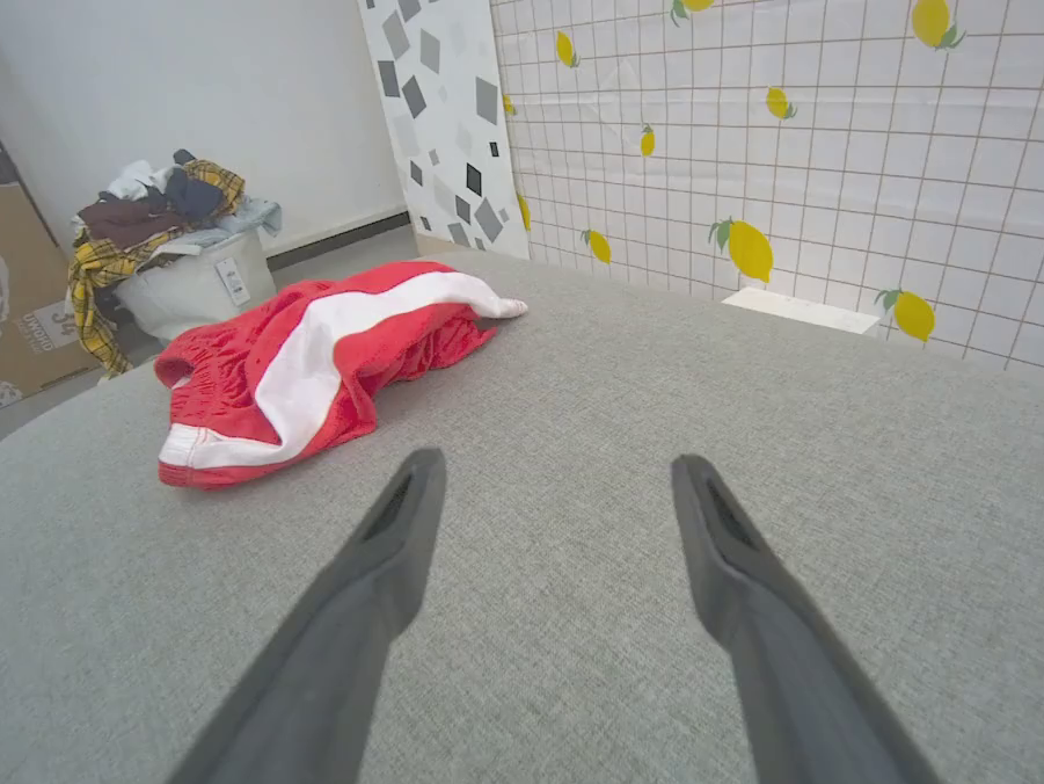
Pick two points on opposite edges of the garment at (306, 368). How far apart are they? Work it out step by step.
Physical span ≈ 19.3 cm
Edges: (169, 426), (494, 291)
Apparent span = √((494 - 169)² + (426 - 291)²) = 352 px
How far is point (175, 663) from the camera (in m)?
0.22
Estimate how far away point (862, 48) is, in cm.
62.0
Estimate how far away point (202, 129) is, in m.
1.49
